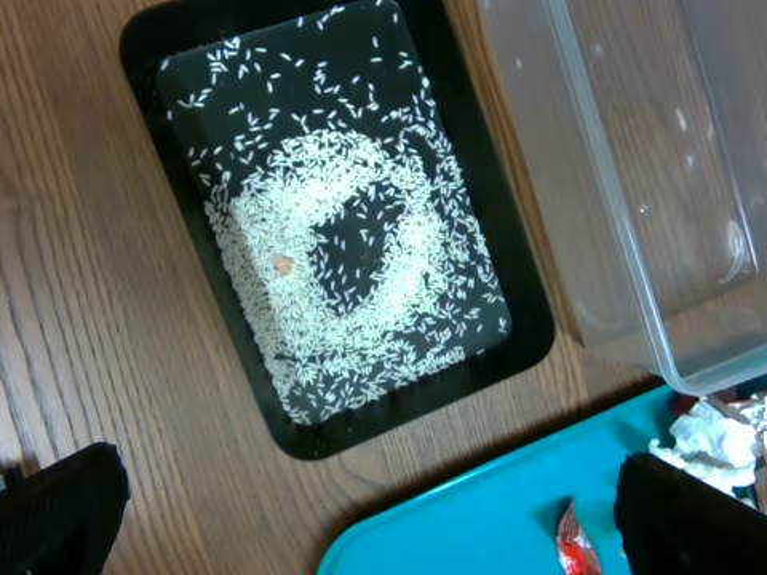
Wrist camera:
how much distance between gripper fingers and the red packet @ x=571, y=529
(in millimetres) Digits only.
331
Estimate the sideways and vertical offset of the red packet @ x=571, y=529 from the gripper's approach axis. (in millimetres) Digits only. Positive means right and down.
(141, 239)
